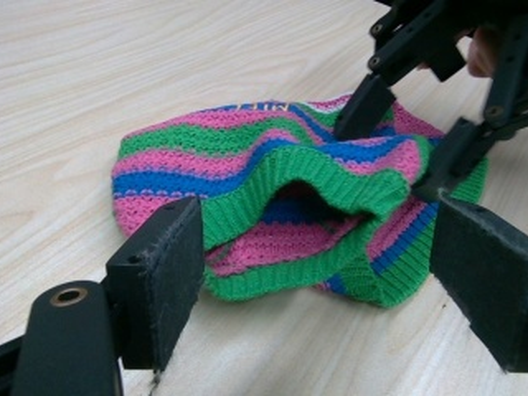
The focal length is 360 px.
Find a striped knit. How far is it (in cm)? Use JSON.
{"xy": [317, 221], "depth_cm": 16.8}
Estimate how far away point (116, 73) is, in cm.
26.1
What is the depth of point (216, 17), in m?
0.350
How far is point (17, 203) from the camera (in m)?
0.173
